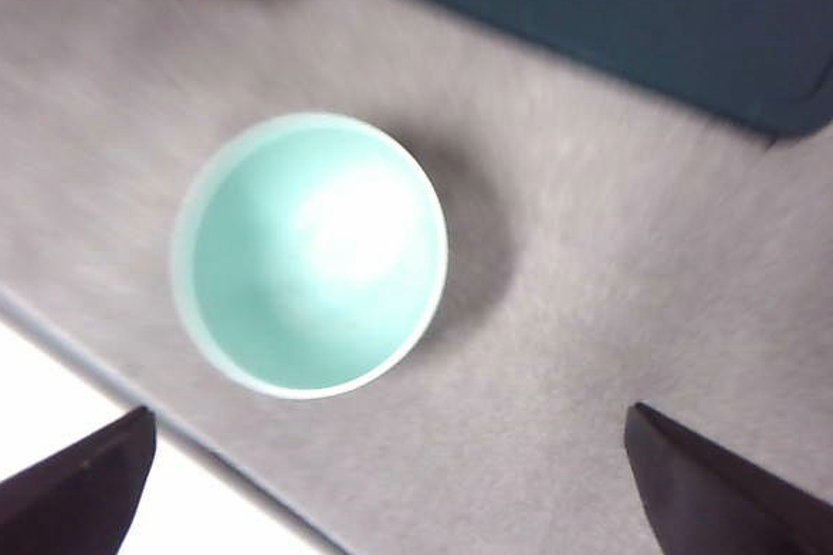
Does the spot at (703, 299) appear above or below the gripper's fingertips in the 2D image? Above.
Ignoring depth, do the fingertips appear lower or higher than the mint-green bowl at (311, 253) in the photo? Lower.
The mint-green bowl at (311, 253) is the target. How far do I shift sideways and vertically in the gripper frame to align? Left 41 millimetres and down 38 millimetres.
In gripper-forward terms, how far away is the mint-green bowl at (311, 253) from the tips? Approx. 207 millimetres.
